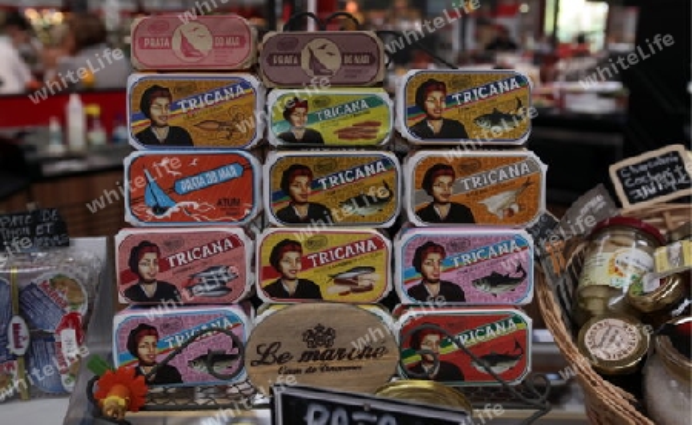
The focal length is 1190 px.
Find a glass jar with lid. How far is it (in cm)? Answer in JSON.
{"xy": [614, 265], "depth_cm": 93.6}
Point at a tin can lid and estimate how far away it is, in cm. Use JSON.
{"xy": [425, 393], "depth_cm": 83.0}
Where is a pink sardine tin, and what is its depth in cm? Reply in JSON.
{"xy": [465, 267], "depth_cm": 93.4}
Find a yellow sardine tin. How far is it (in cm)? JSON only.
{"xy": [474, 188], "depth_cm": 93.1}
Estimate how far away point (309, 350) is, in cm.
85.4
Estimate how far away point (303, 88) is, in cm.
93.9
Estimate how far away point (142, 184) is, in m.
0.934
